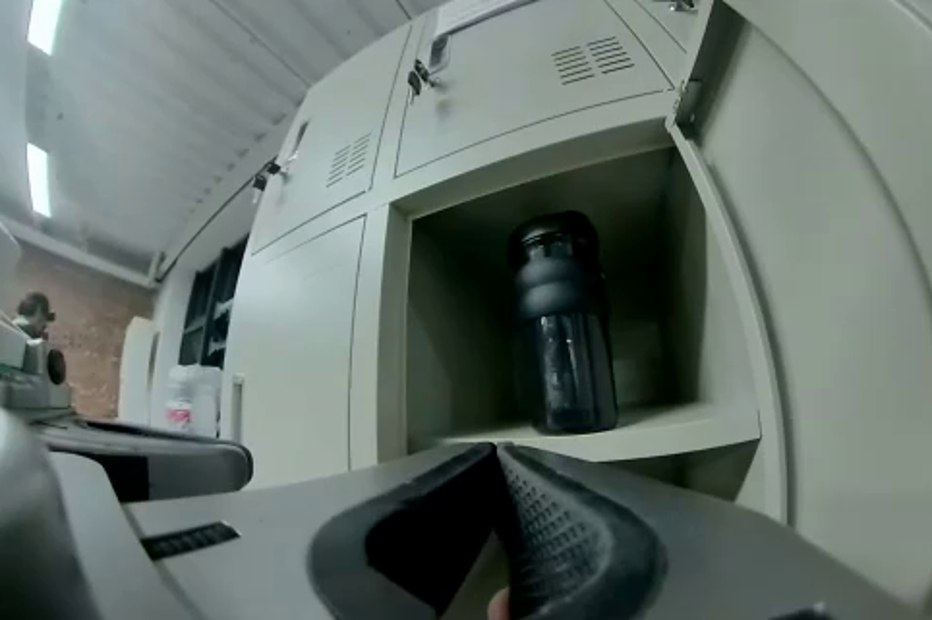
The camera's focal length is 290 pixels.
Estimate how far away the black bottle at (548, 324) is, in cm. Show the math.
Physical span: about 7.9 cm
Edges: (517, 327), (607, 319)
Span in the image = sqrt((607 - 517)^2 + (327 - 319)^2) = 90 px
Depth = focal length * physical span / span in the image = 290 * 7.9 / 90 = 25.5 cm
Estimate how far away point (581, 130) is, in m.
0.203
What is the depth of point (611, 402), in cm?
22.1
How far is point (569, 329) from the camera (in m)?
0.236
